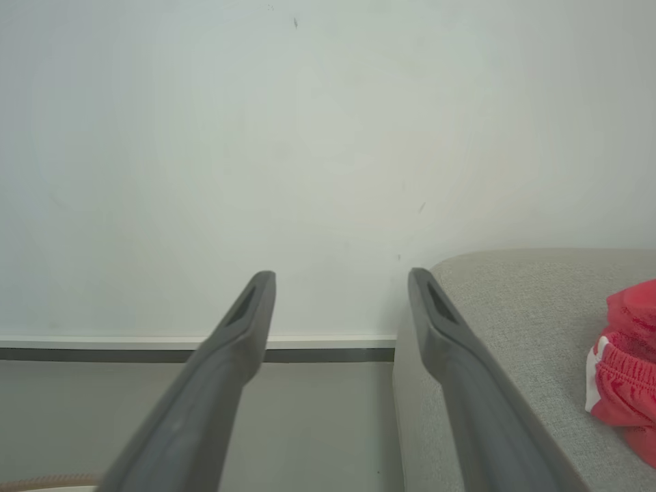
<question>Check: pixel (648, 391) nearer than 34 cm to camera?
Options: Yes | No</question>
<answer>Yes</answer>
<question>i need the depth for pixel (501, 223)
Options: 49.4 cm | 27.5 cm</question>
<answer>49.4 cm</answer>
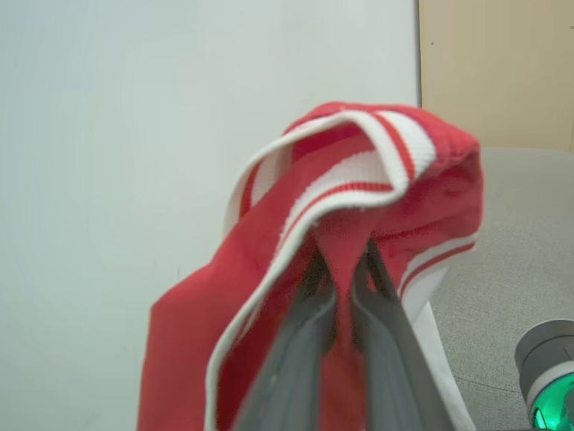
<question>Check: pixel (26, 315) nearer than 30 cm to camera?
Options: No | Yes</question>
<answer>No</answer>
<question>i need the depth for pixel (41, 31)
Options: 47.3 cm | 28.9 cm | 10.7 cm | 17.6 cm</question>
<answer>47.3 cm</answer>
